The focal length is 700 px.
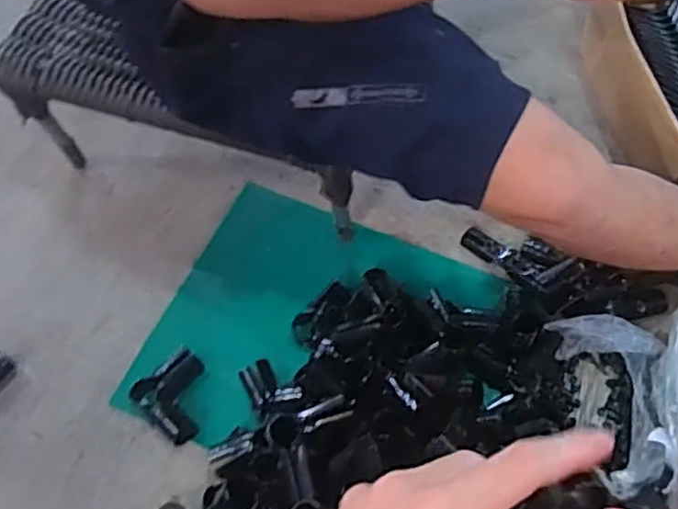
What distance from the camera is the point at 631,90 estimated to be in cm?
84.5

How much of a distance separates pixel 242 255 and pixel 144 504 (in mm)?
299

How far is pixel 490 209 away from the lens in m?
0.57

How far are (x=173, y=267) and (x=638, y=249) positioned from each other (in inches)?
21.50

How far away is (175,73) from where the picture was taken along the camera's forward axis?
0.64m

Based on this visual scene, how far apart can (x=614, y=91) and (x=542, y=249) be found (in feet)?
0.77

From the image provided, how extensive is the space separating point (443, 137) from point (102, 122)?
591 mm

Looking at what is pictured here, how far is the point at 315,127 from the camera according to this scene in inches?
25.07

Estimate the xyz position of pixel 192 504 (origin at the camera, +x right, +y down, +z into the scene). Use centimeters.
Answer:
(-14.7, 25.8, 76.1)

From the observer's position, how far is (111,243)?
89.8cm

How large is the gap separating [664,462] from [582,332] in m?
0.16

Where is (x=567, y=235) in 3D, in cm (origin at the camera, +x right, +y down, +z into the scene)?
(19.0, -1.6, 56.2)

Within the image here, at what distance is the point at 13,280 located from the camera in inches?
34.92

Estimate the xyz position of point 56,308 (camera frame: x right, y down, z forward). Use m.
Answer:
(-0.325, 0.061, 0.864)

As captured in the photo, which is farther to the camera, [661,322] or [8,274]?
[8,274]

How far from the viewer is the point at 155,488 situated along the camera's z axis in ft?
2.54

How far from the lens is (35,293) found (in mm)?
875

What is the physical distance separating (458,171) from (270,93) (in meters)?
0.19

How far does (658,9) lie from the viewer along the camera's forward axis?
0.90m
